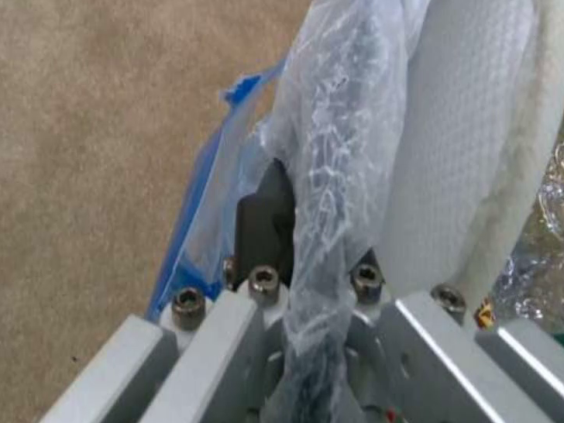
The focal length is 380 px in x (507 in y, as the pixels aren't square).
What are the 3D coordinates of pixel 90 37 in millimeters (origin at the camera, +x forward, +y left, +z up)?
(538, 286, 195)

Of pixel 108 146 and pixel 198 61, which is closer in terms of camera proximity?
pixel 108 146

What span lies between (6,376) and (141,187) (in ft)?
0.678

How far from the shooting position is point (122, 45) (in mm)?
556

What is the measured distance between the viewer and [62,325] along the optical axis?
0.370m

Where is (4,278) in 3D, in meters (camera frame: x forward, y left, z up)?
(0.365, 0.282, -0.051)

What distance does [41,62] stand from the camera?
488 millimetres

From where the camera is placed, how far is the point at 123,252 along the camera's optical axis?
0.427 m

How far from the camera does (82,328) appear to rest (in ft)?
1.235

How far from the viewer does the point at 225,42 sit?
2.126ft

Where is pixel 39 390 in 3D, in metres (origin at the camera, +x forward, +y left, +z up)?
(0.340, 0.227, -0.125)

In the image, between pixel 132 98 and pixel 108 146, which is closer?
pixel 108 146

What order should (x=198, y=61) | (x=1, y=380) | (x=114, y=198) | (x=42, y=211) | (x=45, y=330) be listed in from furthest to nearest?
(x=198, y=61) → (x=114, y=198) → (x=42, y=211) → (x=45, y=330) → (x=1, y=380)

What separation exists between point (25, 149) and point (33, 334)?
17.5 centimetres

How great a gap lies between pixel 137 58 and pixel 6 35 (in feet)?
0.572

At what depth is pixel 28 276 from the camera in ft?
1.230

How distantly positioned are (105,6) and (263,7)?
29.8 cm

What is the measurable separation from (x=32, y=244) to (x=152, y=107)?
0.213 metres

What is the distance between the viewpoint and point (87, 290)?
1.291 ft

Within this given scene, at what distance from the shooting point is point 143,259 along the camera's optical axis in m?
0.432

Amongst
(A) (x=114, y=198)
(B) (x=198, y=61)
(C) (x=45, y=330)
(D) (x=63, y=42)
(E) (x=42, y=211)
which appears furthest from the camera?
(B) (x=198, y=61)

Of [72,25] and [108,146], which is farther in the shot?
[72,25]

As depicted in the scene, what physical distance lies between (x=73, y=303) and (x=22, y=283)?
0.053 meters
